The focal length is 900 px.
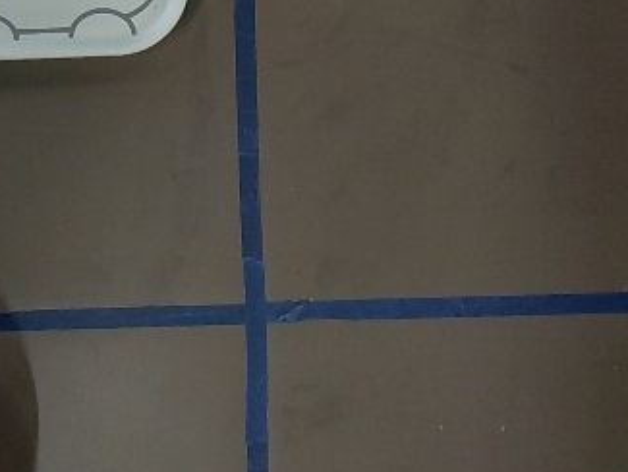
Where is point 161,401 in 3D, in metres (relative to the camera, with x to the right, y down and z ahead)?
(-0.075, 0.081, 0.439)

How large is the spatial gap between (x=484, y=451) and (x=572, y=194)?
13.2 centimetres

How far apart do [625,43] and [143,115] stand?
9.23 inches

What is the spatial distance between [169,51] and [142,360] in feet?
0.49

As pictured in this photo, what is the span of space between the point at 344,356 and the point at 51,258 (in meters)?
0.15

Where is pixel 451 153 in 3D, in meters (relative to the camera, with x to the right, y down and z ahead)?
(0.066, -0.040, 0.440)

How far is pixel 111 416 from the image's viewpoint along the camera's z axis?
0.44m

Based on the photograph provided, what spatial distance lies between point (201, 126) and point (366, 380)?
14.7 centimetres

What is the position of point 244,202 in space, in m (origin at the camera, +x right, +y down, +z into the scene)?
(-0.034, -0.016, 0.434)

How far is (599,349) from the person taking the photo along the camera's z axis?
453 millimetres

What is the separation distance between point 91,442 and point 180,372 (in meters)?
0.06

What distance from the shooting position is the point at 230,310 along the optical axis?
0.44 meters

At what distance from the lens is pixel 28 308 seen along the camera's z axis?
431 millimetres

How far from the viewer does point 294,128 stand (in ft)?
1.42

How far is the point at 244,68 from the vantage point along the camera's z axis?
0.43m

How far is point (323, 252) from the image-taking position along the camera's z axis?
0.44 m

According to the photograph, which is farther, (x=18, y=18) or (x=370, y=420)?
(x=370, y=420)

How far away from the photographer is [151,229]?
1.417 feet

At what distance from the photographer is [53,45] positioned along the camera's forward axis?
0.42m
